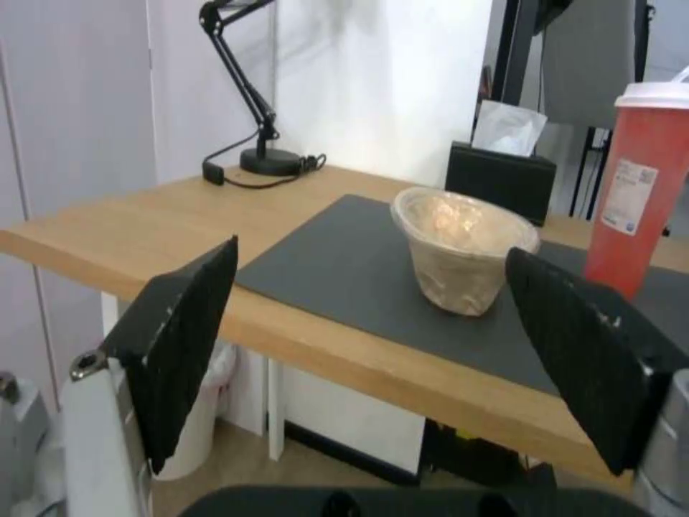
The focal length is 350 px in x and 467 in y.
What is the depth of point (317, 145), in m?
0.965
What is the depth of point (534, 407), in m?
0.261
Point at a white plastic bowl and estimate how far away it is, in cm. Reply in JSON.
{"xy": [463, 235], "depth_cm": 43.7}
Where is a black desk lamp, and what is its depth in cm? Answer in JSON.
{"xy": [271, 162], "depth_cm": 76.6}
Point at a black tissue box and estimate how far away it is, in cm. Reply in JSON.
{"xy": [510, 182], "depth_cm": 67.8}
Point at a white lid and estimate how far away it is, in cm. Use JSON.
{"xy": [671, 94], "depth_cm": 35.1}
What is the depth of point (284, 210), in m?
0.576
